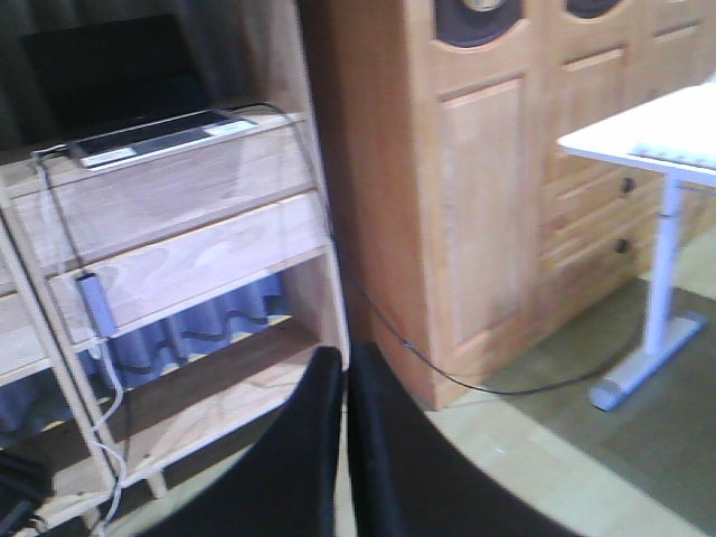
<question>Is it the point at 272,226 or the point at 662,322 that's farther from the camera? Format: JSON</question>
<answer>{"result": "point at 662,322"}</answer>
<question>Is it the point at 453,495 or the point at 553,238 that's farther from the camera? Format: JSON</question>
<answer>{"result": "point at 553,238"}</answer>
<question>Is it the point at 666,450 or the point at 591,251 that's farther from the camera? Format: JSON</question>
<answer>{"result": "point at 591,251"}</answer>
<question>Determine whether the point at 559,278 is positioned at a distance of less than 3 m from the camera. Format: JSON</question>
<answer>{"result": true}</answer>
